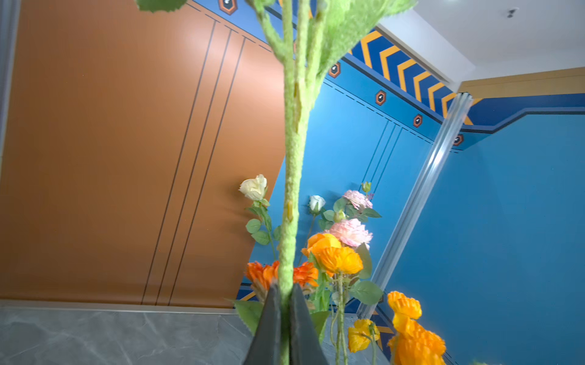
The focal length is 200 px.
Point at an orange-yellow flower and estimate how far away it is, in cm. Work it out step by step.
Position in the image: (338, 260)
Endpoints: (317, 260), (361, 260)
Size in pixels = 361 - 317 = 44 px
Real size: about 6.2 cm
Depth = focal length * real size / size in pixels = 200 * 6.2 / 44 = 28.2 cm
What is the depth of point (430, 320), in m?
0.709
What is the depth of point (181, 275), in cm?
62.9
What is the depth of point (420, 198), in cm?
82.1
